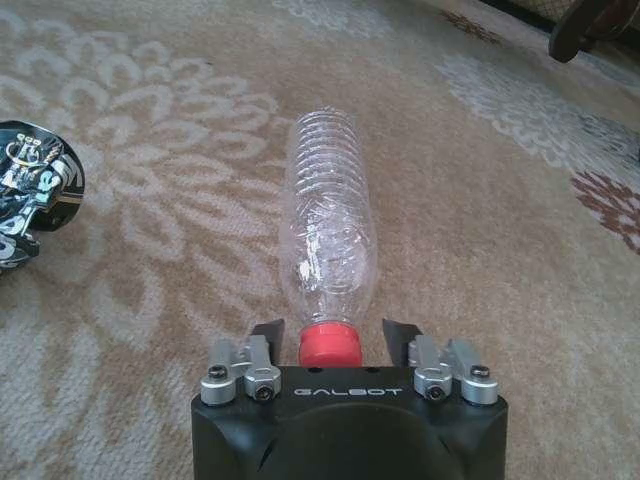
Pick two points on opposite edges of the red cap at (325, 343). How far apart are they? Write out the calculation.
Real size ≈ 3.0 cm
Edges: (299, 343), (360, 343)
Size in the image = 360 - 299 = 61 px
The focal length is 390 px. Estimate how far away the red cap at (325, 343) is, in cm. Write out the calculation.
Depth = focal length * real size / size in the image = 390 * 3.0 / 61 = 19.2 cm
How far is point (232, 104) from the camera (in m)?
0.390
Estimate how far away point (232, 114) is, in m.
0.377
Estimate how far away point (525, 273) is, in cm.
36.0
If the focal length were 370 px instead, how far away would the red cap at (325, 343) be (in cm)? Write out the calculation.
Depth = focal length * real size / size in the image = 370 * 3.0 / 61 = 18.2 cm
